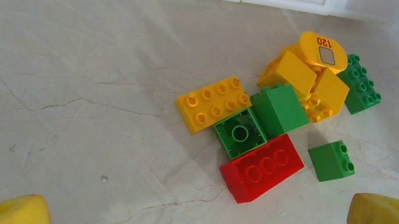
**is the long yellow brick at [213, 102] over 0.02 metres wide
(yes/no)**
yes

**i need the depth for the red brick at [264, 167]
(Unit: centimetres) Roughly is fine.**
23 centimetres

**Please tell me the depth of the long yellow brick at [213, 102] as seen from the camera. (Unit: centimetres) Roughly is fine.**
25 centimetres

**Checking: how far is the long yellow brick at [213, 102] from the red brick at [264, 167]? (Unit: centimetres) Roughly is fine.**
7 centimetres

